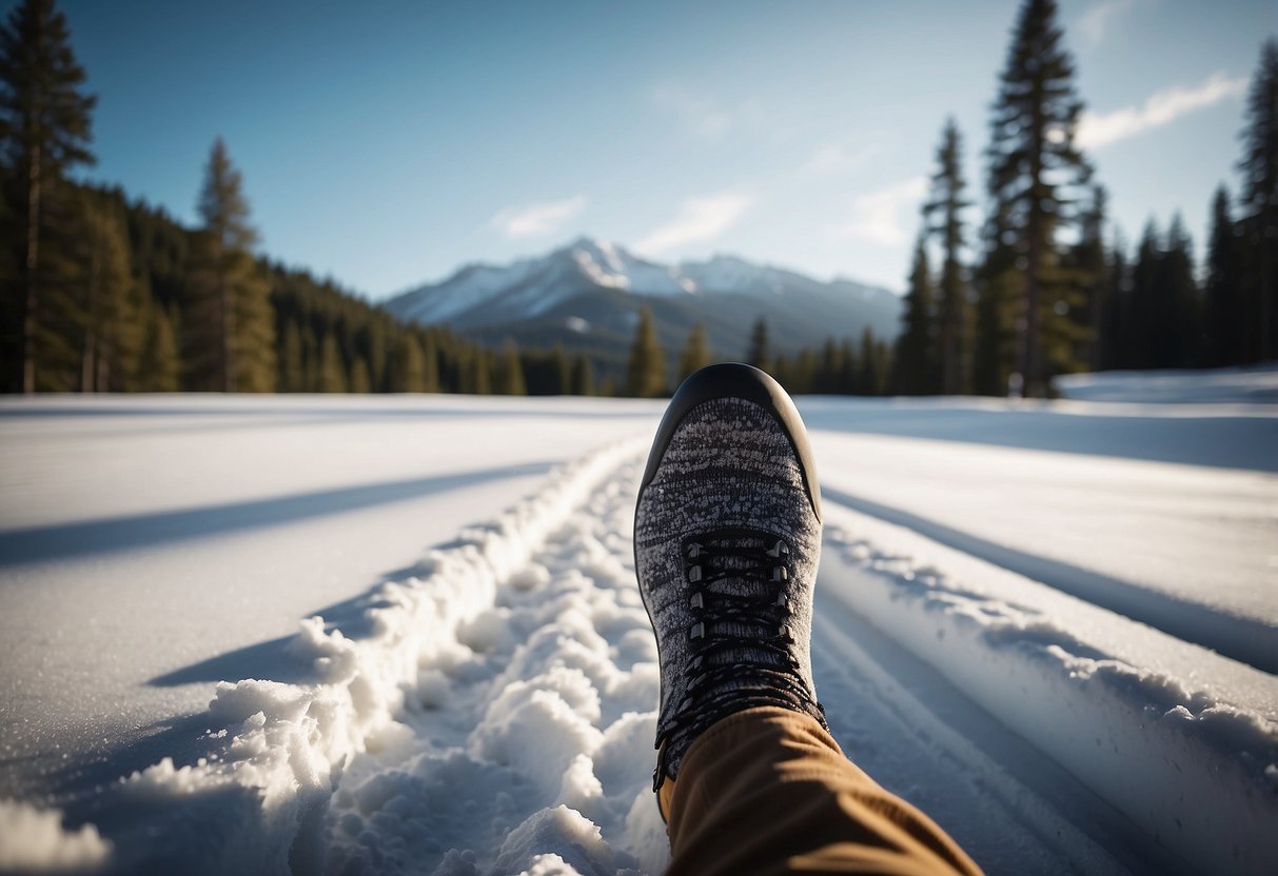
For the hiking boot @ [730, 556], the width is 99 millimetres.
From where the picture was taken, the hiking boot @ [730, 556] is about 356 millimetres away.
